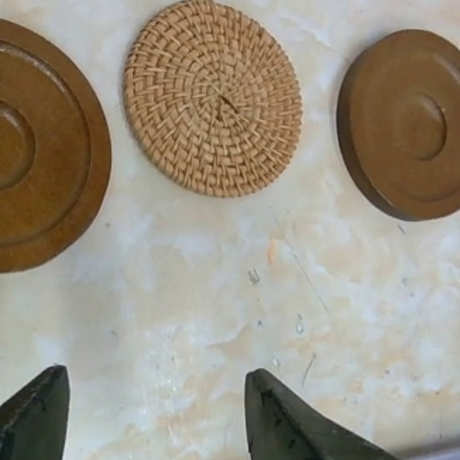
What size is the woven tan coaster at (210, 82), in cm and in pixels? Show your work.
True span ≈ 9.8 cm
Opposite edges: (143, 30), (283, 170)
Span in pixels = √((283 - 143)² + (170 - 30)²) = 198 px
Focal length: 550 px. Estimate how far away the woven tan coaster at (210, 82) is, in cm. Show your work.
Depth = focal length · true span / span in pixels = 550 · 9.8 / 198 = 27.2 cm
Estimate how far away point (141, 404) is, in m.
0.27
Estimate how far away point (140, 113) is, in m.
0.26
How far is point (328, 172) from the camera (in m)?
0.31
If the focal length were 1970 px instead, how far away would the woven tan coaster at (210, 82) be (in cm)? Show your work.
Depth = focal length · true span / span in pixels = 1970 · 9.8 / 198 = 97.5 cm
